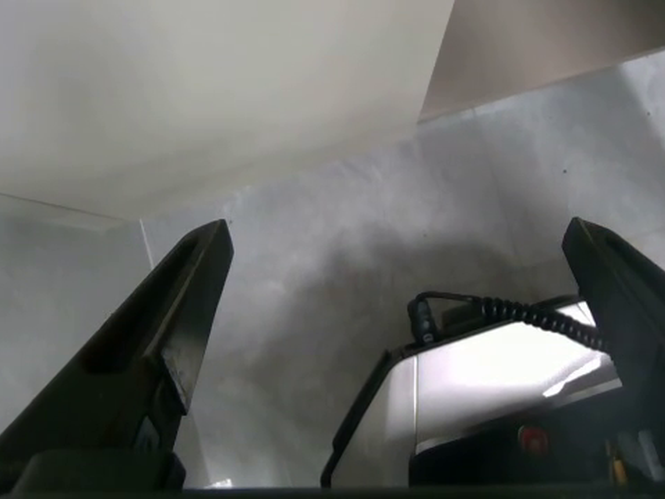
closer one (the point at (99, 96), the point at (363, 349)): the point at (99, 96)
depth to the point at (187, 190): 53.0 centimeters
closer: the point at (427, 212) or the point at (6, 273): the point at (6, 273)
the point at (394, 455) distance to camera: 46.0 centimeters
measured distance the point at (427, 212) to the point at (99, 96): 49.8 centimeters
